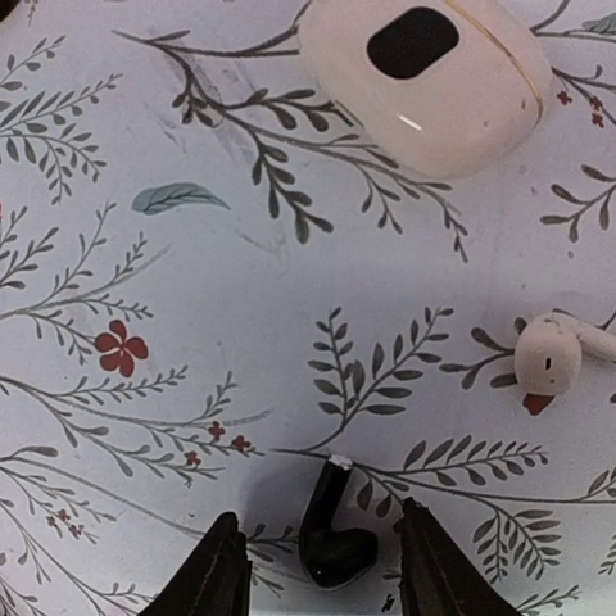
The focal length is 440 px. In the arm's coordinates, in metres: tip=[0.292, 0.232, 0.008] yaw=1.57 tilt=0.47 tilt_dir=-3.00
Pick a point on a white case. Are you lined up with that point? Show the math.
White case: at (453, 118)
Spot straight below the gripper: (322, 528)
Gap right in the picture ≈ 0.027 m
Gap up in the picture ≈ 0.085 m
Picture right, in the arm's axes = (cos(yaw), sin(yaw)) = (cos(1.57), sin(1.57)) = (0.001, 1.000)
Picture up, in the arm's axes = (-sin(yaw), cos(yaw)) = (-1.000, 0.001)
Move = gap right * picture right + gap up * picture up = 0.027 * (0.001, 1.000) + 0.085 * (-1.000, 0.001) = (-0.085, 0.027) m
Target = tip + move = (0.292, 0.232) + (-0.085, 0.027) = (0.207, 0.259) m
Length of the move = sqrt((-0.085)^2 + 0.027^2) = 0.089 m
Lined up (within 0.02 m)? 0.089 >= 0.02, so no
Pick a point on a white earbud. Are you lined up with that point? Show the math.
White earbud: at (553, 343)
Spot straight below the gripper: (322, 528)
Gap right in the picture ≈ 0.048 m
Gap up in the picture ≈ 0.043 m
Picture right, in the arm's axes = (cos(yaw), sin(yaw)) = (cos(1.57), sin(1.57)) = (0.001, 1.000)
Picture up, in the arm's axes = (-sin(yaw), cos(yaw)) = (-1.000, 0.001)
Move = gap right * picture right + gap up * picture up = 0.048 * (0.001, 1.000) + 0.043 * (-1.000, 0.001) = (-0.043, 0.048) m
Target = tip + move = (0.292, 0.232) + (-0.043, 0.048) = (0.249, 0.280) m
Length of the move = sqrt((-0.043)^2 + 0.048^2) = 0.064 m
Lined up (within 0.02 m)? 0.064 >= 0.02, so no
